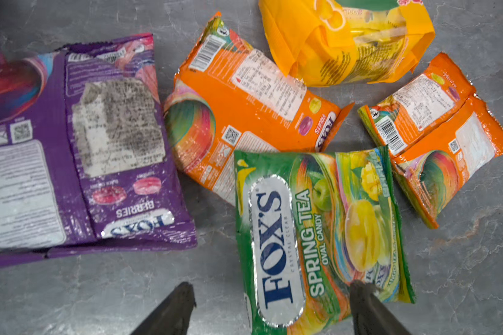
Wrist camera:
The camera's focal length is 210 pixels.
Query: If the image were flipped left-to-right, on which side of the green packet at pixel (318, 218) would the orange packet at pixel (234, 106) be, left or right?
Result: right
Query: If some code reports x(the green packet at pixel (318, 218)) > x(the orange packet at pixel (234, 106)) for this photo, which way across the image, left or right, does its x-axis run?
Result: right
